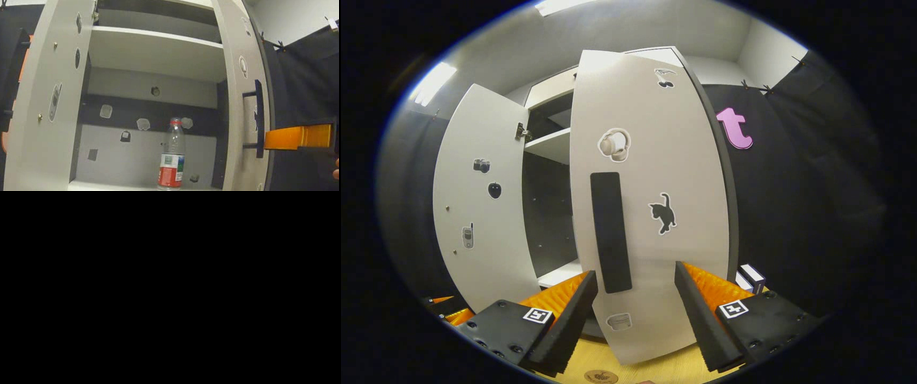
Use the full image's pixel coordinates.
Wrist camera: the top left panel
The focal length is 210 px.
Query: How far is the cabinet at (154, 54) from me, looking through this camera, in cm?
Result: 62.6 cm.
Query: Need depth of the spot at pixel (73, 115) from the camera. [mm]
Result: 349 mm.
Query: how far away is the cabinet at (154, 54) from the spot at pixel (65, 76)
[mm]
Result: 381 mm.
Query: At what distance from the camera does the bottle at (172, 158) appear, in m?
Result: 0.483 m.
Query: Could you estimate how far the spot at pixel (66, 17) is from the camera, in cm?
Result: 24.4 cm.
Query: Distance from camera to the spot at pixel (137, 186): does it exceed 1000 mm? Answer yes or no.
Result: No.
